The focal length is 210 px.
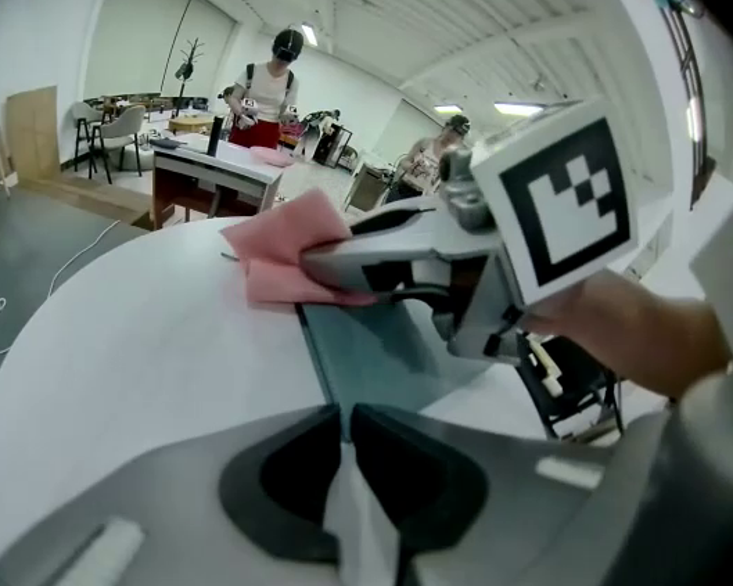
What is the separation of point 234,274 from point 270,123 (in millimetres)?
1406

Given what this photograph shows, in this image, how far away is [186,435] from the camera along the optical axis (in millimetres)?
65

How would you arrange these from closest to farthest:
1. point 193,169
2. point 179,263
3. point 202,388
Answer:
point 202,388 < point 179,263 < point 193,169

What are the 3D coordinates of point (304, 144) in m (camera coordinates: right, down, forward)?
(-1.442, -3.652, 4.362)

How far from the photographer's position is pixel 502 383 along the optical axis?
0.227 meters

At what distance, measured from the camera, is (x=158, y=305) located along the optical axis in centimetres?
9.6

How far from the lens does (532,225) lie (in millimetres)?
72

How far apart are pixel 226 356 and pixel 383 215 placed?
5.60 inches

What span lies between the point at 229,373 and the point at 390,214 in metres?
0.150

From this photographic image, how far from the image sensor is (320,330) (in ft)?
0.474

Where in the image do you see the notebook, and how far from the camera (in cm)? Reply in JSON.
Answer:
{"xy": [374, 351], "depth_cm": 14.3}

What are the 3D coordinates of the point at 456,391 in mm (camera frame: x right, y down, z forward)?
(77, 82, 160)

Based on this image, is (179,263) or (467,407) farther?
(467,407)

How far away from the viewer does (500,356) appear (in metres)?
0.142

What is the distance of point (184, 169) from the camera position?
65.5 cm

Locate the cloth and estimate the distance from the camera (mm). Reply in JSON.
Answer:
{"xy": [286, 245], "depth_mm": 144}

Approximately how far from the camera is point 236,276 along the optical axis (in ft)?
0.472

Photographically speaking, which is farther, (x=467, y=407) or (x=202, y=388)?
(x=467, y=407)

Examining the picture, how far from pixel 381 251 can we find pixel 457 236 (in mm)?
39
